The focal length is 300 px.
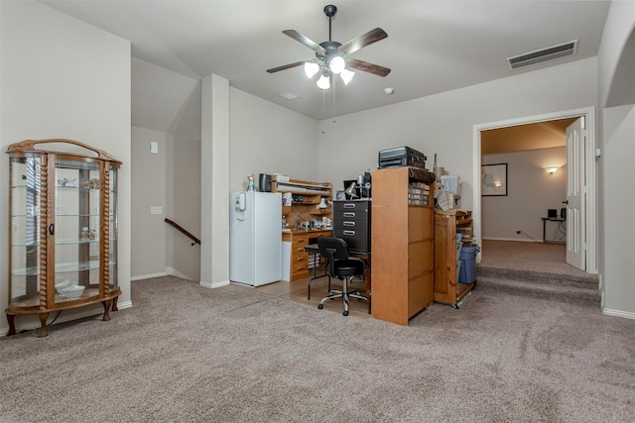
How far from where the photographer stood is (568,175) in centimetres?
459

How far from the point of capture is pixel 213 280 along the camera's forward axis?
14.6ft

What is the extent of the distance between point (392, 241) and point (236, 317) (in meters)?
1.83

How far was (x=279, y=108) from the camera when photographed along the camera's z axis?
5703mm

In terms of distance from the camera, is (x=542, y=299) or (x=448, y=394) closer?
(x=448, y=394)

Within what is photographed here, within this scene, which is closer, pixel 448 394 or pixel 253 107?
pixel 448 394

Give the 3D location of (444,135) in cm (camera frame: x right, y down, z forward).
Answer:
(211, -127, 504)

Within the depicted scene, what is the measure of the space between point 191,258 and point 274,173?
2.10 m

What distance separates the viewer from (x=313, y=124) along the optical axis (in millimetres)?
6508

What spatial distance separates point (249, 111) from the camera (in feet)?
16.9

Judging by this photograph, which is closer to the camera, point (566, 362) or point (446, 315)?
point (566, 362)

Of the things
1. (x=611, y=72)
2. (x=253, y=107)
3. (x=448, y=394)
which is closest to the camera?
(x=448, y=394)

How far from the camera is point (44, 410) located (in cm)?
172

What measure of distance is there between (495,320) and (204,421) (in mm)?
2837

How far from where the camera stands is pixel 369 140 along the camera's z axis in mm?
5859

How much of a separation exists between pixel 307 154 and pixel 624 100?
4661 mm

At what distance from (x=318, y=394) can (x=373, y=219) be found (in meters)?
1.76

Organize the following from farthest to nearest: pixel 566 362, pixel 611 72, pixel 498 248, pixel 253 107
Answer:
1. pixel 498 248
2. pixel 253 107
3. pixel 611 72
4. pixel 566 362

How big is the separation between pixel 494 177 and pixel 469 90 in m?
5.00

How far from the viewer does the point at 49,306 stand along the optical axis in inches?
107

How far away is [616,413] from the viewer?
5.56 ft

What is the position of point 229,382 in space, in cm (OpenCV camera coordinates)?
(-58, 114, 200)

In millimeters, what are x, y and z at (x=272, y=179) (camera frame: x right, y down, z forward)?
(-768, -540, 5137)
